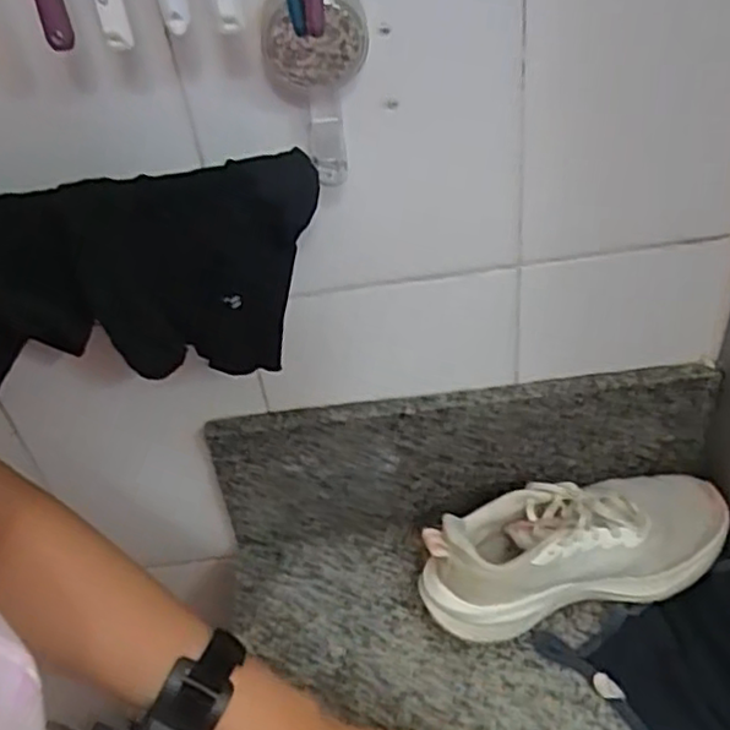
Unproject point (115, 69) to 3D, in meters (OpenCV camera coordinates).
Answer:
(-0.142, -0.168, 0.425)

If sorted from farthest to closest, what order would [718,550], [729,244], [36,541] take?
[718,550], [729,244], [36,541]

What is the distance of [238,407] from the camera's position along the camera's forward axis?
0.612m

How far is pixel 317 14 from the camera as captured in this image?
13.48 inches

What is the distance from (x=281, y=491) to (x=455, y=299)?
22.6 cm

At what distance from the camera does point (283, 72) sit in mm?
408

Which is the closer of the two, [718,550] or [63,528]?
[63,528]

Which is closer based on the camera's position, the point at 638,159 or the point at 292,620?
the point at 638,159

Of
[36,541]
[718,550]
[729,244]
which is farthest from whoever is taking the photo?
[718,550]

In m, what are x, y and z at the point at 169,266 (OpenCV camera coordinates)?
(-0.116, -0.059, 0.455)

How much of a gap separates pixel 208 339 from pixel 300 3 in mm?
213

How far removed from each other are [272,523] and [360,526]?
78 mm

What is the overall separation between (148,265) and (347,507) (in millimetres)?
312

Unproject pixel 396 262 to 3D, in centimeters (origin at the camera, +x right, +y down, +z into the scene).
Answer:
(2.2, -7.2, 53.7)

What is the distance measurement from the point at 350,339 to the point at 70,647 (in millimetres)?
275

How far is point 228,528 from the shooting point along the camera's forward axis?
0.703 meters

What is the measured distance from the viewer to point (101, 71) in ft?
1.394

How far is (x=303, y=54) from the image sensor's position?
0.403m

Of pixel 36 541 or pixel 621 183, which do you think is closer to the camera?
pixel 36 541

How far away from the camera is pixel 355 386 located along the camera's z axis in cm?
60.8

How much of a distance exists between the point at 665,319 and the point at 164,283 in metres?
0.373

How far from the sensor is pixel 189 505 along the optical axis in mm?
693

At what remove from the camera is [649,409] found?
63.2cm
